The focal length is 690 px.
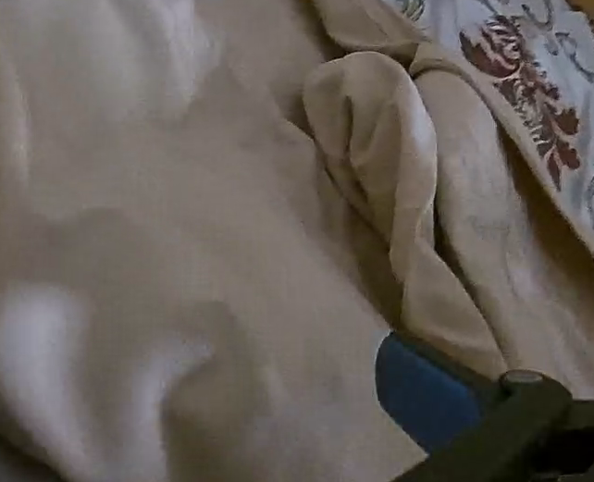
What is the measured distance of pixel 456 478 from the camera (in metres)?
0.08

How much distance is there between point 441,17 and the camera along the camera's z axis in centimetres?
48.2

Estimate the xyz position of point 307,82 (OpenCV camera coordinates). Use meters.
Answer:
(0.005, -0.065, 0.282)

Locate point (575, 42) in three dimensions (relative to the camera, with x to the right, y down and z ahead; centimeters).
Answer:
(29.0, -19.1, 64.0)

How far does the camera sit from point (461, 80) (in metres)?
0.29

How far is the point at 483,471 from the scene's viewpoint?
0.08 meters

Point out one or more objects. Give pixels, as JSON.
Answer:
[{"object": "beige garment", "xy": [115, 159]}]

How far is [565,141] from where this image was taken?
1.783ft

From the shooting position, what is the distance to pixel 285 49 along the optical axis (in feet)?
0.98

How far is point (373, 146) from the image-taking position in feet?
0.84

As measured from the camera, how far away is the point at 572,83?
586 millimetres
